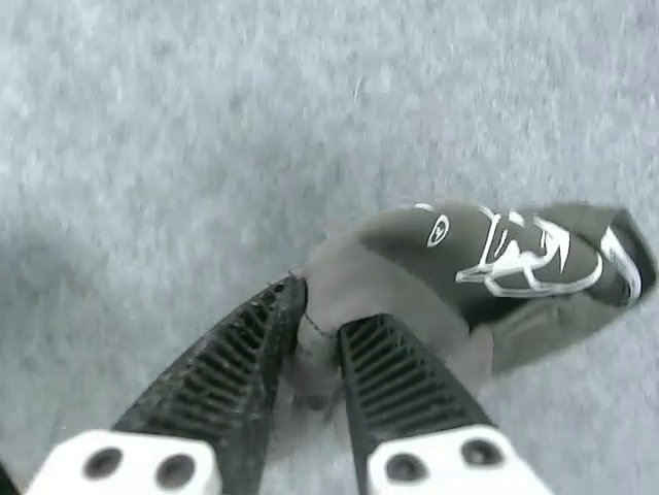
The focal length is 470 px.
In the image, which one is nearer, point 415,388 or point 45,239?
point 415,388

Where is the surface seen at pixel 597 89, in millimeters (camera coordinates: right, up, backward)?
(185, 103, -318)

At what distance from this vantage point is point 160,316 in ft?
0.93

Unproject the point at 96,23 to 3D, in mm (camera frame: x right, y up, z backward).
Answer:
(-131, 126, -270)

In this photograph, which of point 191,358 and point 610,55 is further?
point 610,55

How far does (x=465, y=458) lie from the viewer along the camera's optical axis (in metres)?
0.08

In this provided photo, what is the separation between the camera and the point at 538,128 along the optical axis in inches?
12.37

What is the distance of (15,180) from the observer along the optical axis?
26.5cm

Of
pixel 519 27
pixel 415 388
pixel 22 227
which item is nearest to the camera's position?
pixel 415 388

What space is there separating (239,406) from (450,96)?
26.9 centimetres

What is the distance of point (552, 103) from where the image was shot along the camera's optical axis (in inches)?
12.38

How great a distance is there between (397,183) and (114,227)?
176 millimetres

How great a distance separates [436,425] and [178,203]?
0.763ft

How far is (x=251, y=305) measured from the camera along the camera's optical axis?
0.12m

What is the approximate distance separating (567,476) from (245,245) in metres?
0.28

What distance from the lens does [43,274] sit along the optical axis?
10.73 inches

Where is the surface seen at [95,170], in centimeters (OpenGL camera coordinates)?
(-13.3, 4.1, -27.3)

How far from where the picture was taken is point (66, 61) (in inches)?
10.57

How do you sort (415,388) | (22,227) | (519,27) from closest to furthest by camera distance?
1. (415,388)
2. (22,227)
3. (519,27)

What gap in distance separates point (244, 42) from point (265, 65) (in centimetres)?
1.8

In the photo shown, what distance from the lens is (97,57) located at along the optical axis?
0.27 metres

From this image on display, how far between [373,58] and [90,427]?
28.6cm

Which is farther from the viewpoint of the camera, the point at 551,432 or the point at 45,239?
the point at 551,432
